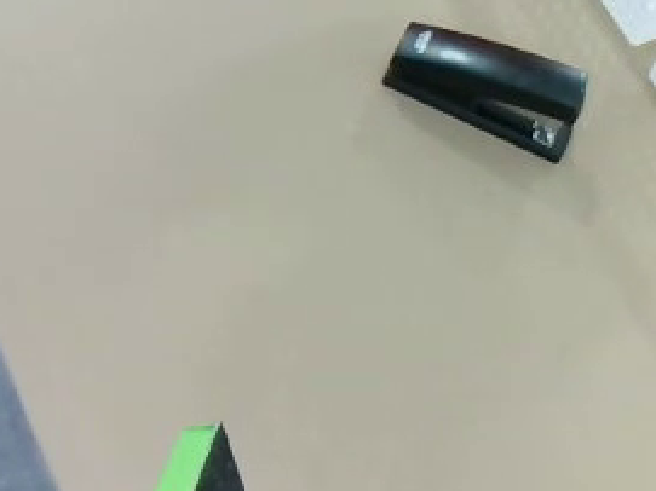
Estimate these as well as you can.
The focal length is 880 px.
Work out how long the black stapler is. Tell me briefly.
around 0.110 meters
